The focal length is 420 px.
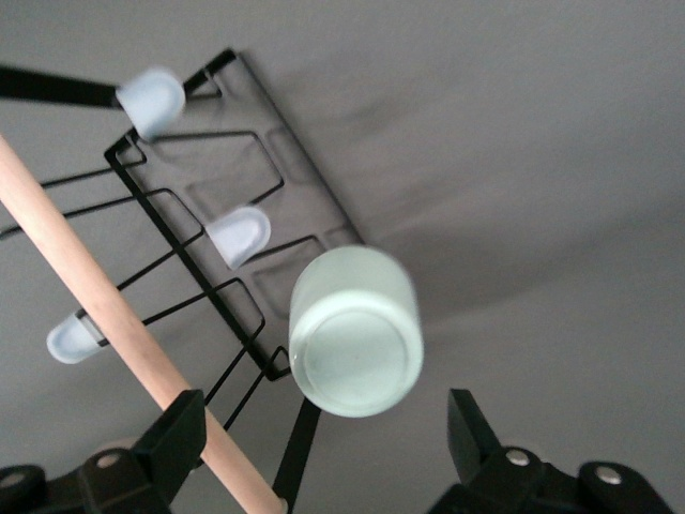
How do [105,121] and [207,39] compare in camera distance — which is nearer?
[207,39]

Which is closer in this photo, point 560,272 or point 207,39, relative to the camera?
point 207,39

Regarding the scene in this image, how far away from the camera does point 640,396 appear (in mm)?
336

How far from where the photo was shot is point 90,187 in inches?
12.99

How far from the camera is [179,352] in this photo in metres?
0.364

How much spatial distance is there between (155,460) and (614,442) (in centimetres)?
38.0

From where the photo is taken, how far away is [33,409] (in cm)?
39.4

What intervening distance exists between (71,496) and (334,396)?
11.5 cm

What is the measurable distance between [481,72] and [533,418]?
281mm

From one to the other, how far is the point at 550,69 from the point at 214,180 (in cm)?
25.3

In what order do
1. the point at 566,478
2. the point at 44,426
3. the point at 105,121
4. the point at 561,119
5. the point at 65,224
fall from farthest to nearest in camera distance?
the point at 44,426 → the point at 105,121 → the point at 561,119 → the point at 65,224 → the point at 566,478

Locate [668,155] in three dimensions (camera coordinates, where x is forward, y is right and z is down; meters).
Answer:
(0.287, 0.226, -0.072)

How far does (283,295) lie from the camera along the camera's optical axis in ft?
1.116

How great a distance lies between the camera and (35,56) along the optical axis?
1.004ft

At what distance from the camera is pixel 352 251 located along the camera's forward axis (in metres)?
0.244

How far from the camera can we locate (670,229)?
11.79 inches

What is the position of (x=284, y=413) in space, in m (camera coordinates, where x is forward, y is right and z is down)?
(0.371, -0.055, 0.139)

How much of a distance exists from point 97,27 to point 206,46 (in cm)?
8.1

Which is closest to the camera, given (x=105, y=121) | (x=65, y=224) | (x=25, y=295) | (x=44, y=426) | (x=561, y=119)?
(x=65, y=224)

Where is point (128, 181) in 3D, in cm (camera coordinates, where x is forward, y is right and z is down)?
(32.3, -17.0, -6.1)

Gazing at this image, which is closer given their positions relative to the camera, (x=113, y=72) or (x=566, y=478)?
(x=566, y=478)

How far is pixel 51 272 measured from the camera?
13.91 inches

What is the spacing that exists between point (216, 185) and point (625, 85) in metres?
0.299
